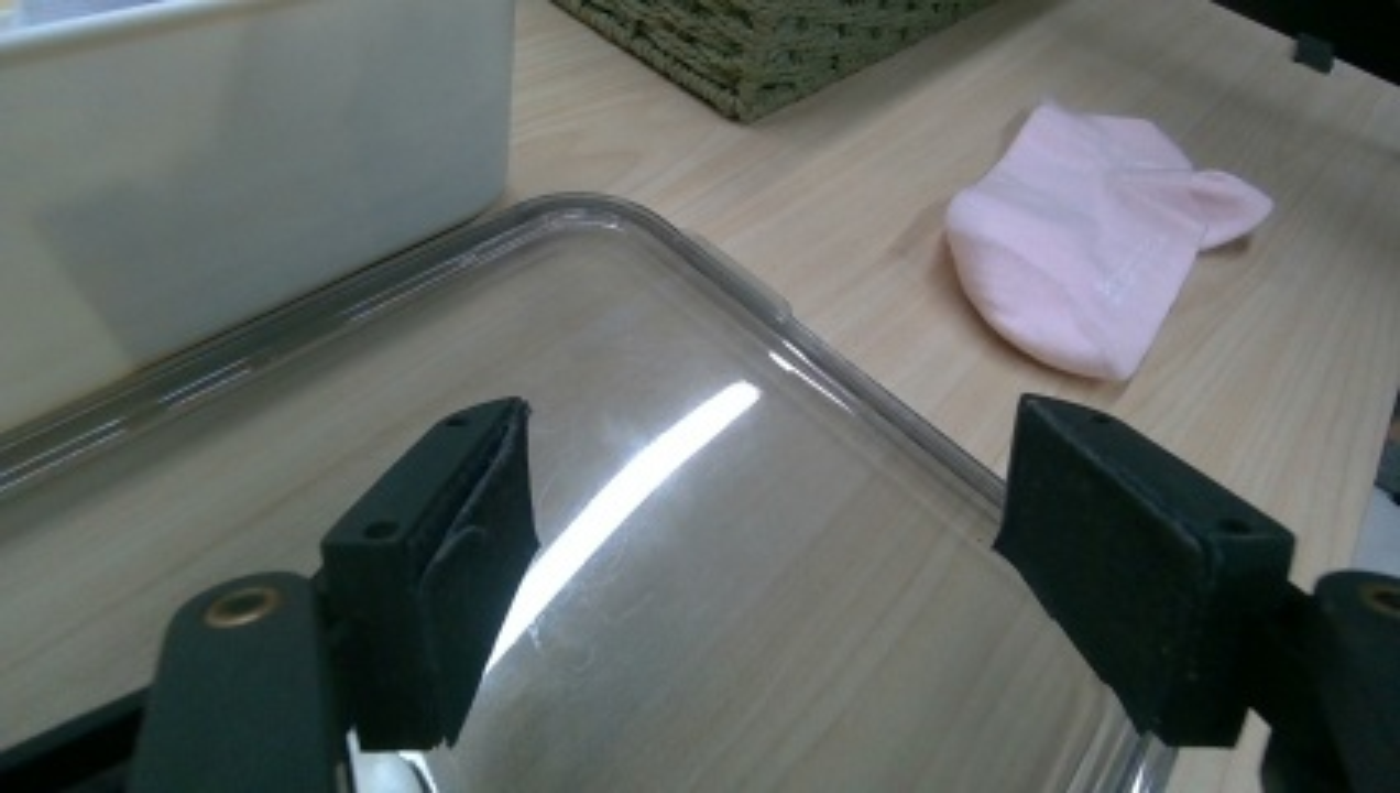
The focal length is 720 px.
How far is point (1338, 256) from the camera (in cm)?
28.9
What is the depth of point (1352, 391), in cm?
23.7
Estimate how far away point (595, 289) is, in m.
0.20
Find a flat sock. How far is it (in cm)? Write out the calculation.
Location: (1091, 249)
Opposite edges: (1006, 157), (1174, 300)
Size in the image = √((1174 − 1006)² + (300 − 157)²) = 221 px
Real size ≈ 8.3 cm
Depth = focal length × real size ÷ size in the image = 720 × 8.3 ÷ 221 = 27.0 cm
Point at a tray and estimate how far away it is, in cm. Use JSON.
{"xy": [695, 312], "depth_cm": 20.2}
